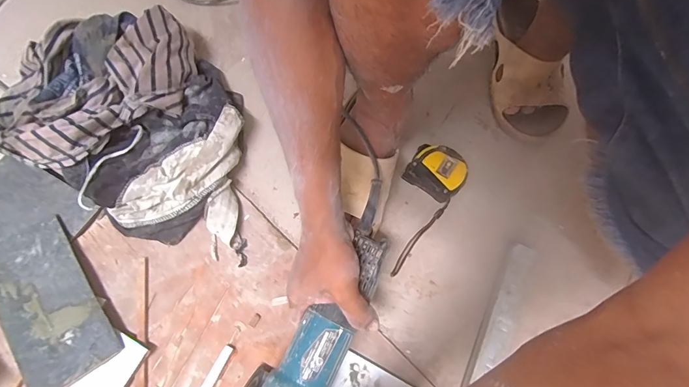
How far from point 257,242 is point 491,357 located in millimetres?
320

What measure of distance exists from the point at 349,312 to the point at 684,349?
247mm

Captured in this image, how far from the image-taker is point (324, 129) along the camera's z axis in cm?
33.5

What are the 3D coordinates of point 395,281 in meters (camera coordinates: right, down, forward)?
(0.068, 0.116, 0.492)

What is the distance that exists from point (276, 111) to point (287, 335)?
0.883ft

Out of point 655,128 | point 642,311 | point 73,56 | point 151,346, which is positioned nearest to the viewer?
point 642,311

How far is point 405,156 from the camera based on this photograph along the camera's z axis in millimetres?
562

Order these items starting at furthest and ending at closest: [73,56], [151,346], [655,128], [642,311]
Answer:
[73,56]
[151,346]
[655,128]
[642,311]

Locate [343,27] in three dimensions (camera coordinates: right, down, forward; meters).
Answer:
(-0.001, -0.121, 0.272)

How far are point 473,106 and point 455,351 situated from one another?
0.367m

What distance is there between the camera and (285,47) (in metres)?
0.303

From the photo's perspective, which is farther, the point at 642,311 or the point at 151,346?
the point at 151,346

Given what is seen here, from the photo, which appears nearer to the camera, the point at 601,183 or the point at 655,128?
the point at 655,128

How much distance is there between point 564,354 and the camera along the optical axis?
7.31 inches

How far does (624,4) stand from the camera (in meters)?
0.315

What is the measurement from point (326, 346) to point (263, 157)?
291mm

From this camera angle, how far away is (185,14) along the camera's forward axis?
64.3 cm

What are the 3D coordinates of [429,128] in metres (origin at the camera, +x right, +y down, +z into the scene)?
(0.132, -0.100, 0.582)

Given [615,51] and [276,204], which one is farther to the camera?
[276,204]

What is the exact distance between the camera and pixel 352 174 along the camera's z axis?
461 millimetres

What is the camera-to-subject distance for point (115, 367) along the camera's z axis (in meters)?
0.401

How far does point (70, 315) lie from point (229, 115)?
30.3 cm

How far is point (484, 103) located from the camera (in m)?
0.600
